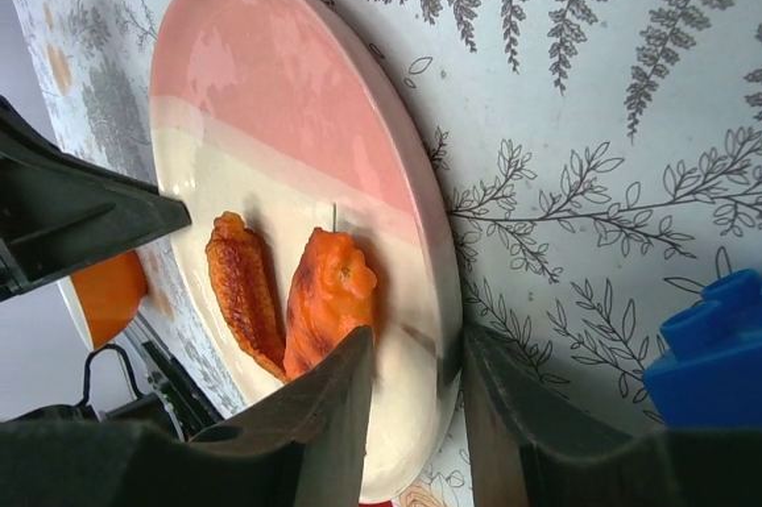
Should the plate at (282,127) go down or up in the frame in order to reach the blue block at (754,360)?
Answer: down
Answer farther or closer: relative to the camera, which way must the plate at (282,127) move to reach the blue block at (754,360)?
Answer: closer
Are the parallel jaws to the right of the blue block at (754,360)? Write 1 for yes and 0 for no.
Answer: 0
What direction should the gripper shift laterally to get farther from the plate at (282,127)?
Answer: right
